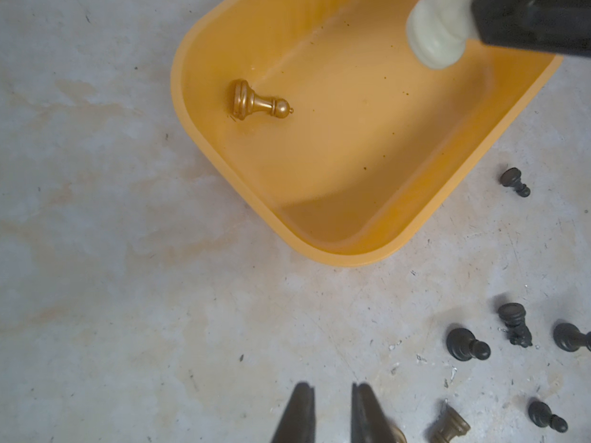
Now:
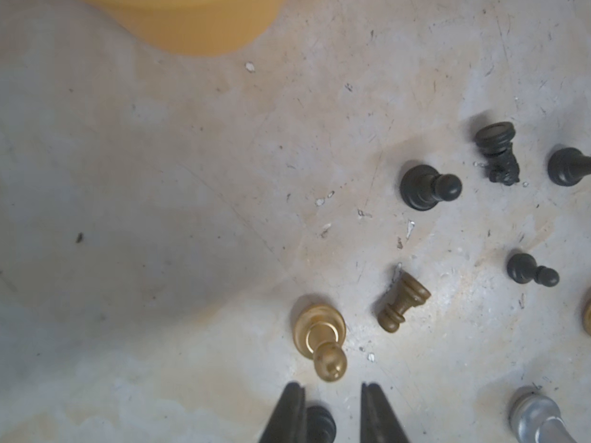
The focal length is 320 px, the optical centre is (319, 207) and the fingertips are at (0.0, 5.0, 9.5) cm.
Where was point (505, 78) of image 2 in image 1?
[517, 271]
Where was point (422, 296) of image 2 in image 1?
[464, 428]
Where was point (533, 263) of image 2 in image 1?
[548, 411]
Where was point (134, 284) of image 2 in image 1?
[267, 394]
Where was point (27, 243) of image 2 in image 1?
[211, 358]
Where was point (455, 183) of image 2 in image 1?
[486, 349]
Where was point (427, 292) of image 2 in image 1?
[467, 425]
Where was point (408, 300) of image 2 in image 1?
[454, 430]
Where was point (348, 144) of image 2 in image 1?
[411, 309]
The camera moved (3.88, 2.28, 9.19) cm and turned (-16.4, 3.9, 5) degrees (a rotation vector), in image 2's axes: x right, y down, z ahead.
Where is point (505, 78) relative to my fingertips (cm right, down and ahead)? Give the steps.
In image 1: (517, 271)
Lens distortion: small, but non-square pixels can throw off triangulation
Estimated depth ≈ 16.3 cm
Right of the camera ≈ 9.5 cm
Down from the camera ≈ -6.2 cm
Offset = (right, down, depth) − fingertips = (9.5, -6.2, 16.3) − (0.0, 5.0, 9.5) = (9.5, -11.2, 6.8) cm
Between the fingers? no
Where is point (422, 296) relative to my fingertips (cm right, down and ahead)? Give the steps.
In image 1: (464, 428)
Lens distortion: small
With the camera's turn undone = (464, 428) rotated by (16.4, -3.9, -5) degrees = (434, 299)
Parallax in x = 434 − 422 = 12 px
Pixels from centre = 434 − 319 = 115 px
Depth = (focal length × move right − pixels from centre × move ahead) / parallax = (320 × 3.88 − 115 × 9.19) / 12 = (1241.6 − 1056.85) / 12 = 184.75 / 12 = 15.4 cm
Right of the camera ≈ 4.9 cm
Down from the camera ≈ 4.0 cm
Offset = (right, down, depth) − fingertips = (4.9, 4.0, 15.4) − (0.0, 5.0, 9.5) = (4.9, -1.0, 5.9) cm
Between the fingers? no
